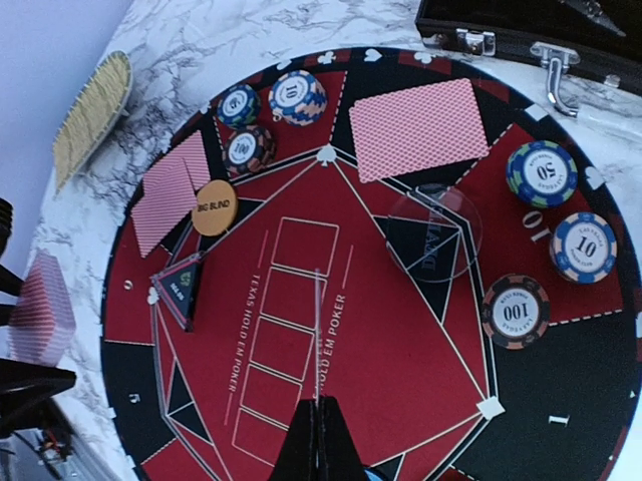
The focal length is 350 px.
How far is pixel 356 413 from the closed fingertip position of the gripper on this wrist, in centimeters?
12.9

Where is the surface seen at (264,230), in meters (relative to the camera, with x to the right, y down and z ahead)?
(-0.037, -0.005, 0.260)

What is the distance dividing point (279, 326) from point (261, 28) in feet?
0.971

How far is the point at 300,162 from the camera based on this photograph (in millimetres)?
258

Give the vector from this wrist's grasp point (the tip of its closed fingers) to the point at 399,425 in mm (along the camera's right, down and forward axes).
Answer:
(53, 66, 97)

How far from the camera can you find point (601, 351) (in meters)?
0.147

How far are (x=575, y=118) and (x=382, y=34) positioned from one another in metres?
0.168

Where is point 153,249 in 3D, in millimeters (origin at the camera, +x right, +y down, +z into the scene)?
(-153, 11, 311)

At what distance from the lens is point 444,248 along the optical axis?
0.652 ft

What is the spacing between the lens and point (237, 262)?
0.265 m

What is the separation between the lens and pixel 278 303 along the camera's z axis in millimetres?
243

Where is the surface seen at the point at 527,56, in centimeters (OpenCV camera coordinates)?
(15.1, -12.7, 18.9)

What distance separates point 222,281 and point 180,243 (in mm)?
63

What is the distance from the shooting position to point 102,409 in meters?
0.315

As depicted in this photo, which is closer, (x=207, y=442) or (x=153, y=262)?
(x=207, y=442)

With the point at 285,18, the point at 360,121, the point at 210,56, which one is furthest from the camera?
the point at 210,56

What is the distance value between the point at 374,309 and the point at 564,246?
122mm

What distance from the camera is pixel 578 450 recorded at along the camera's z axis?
5.44 inches

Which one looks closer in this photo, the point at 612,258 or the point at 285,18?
the point at 612,258

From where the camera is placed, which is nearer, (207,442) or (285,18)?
(207,442)

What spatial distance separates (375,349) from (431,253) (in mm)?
69

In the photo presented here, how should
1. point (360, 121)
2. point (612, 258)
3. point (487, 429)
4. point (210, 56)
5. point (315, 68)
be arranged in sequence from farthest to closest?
point (210, 56) > point (315, 68) > point (360, 121) > point (487, 429) > point (612, 258)

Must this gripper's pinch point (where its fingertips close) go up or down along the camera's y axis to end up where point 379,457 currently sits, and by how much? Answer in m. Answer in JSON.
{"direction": "down", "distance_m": 0.090}

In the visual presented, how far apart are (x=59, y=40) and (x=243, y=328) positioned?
24.03 inches

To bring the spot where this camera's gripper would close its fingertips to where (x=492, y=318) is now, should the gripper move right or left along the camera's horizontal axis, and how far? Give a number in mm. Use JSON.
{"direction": "right", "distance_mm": 96}

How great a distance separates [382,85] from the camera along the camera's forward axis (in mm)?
242

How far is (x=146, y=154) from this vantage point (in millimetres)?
353
